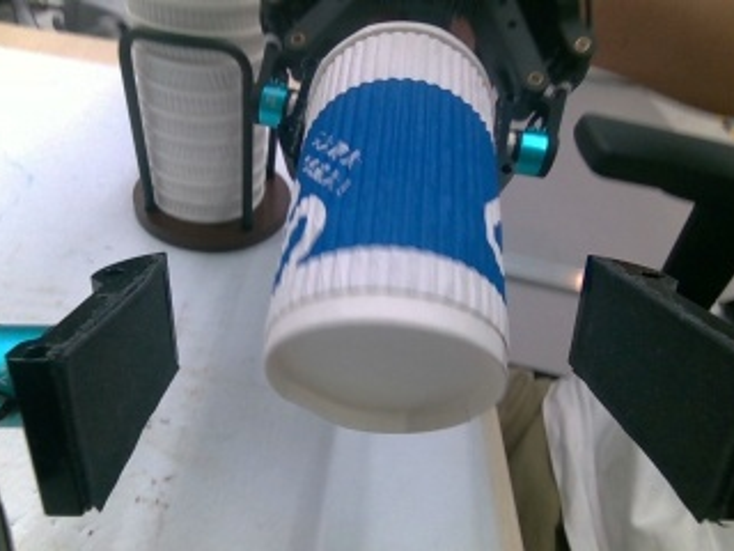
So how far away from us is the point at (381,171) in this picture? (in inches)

4.5

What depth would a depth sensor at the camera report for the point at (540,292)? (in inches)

50.3

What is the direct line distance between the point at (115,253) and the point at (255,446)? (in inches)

6.2

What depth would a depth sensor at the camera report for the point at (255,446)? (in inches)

8.9

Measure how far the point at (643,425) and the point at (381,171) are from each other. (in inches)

2.8

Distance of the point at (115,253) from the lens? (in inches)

11.7

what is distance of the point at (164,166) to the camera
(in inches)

11.4

